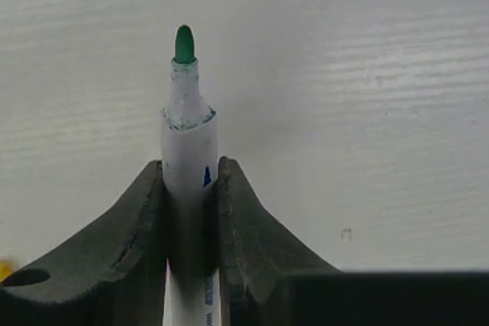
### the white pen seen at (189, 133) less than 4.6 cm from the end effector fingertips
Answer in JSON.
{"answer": true}

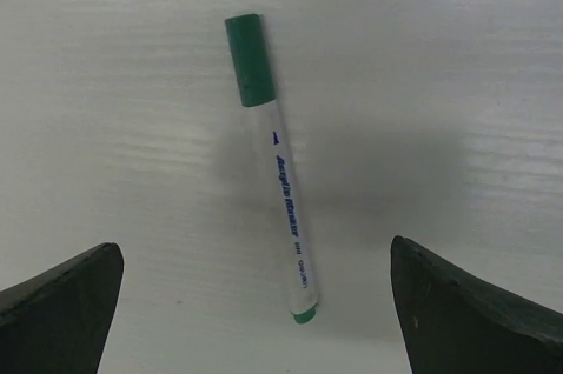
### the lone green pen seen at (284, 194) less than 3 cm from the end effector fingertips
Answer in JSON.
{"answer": false}

